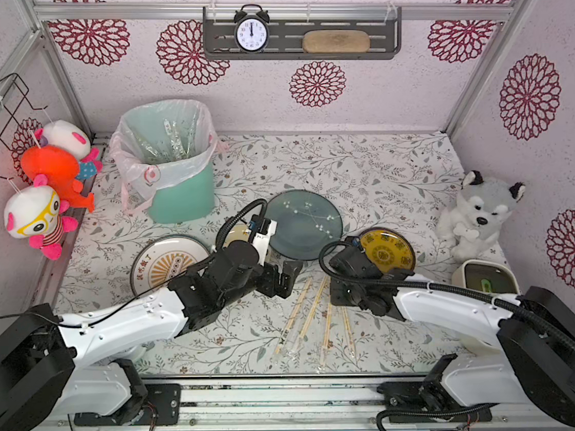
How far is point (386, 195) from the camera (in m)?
1.09
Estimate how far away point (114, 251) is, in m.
0.97
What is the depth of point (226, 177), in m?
1.13
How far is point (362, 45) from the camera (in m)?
0.93
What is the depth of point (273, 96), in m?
1.18
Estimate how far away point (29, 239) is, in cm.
84.1
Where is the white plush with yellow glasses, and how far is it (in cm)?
(36, 214), 81.1 cm
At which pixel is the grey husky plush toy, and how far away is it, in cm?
(481, 210), 85.0 cm
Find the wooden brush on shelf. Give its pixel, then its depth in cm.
(314, 42), 92.3 cm
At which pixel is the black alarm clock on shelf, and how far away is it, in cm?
(252, 22), 90.7 cm
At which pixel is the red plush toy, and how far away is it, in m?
(58, 165), 0.883 m
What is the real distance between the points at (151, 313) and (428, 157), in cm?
96.9
